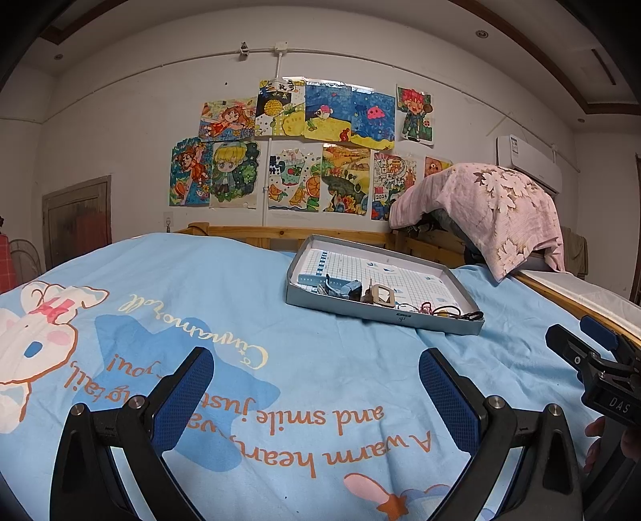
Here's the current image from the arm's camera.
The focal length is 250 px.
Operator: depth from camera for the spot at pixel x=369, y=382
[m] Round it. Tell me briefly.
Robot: Estimated at 0.25 meters.
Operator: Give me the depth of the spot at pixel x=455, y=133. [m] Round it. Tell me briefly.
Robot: I'd say 1.16 meters.
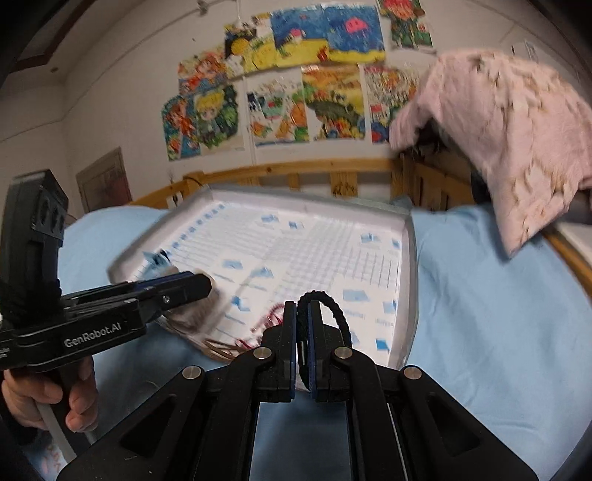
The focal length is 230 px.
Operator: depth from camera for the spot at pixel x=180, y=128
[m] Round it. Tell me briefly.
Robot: Estimated at 1.00 meters.
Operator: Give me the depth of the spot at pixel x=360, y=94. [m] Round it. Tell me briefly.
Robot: I'd say 0.79 meters.
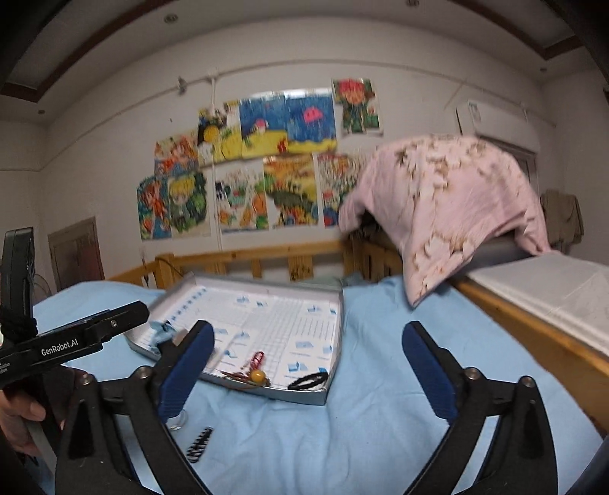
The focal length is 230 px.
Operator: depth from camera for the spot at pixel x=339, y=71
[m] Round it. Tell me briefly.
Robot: Estimated at 1.01 meters.
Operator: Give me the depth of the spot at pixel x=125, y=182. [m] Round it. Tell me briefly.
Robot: I'd say 1.10 meters.
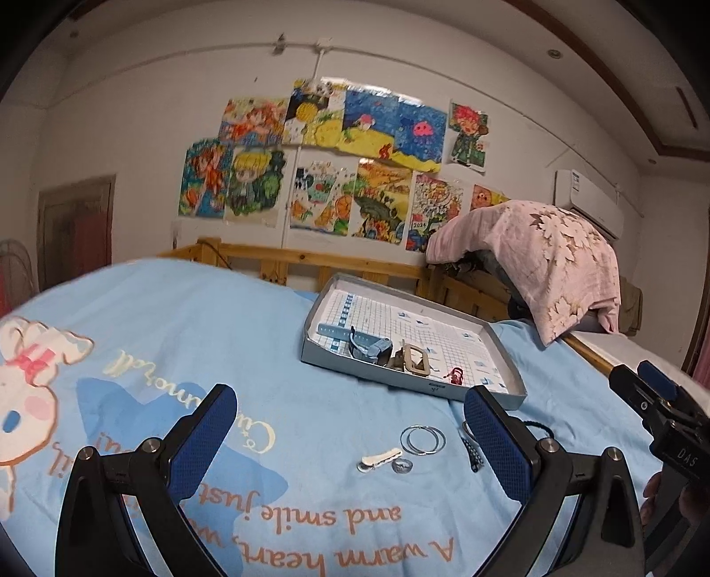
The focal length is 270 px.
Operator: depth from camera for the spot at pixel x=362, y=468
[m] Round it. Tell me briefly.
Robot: Estimated at 0.23 meters.
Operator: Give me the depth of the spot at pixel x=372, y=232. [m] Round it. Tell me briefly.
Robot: I'd say 1.21 meters.
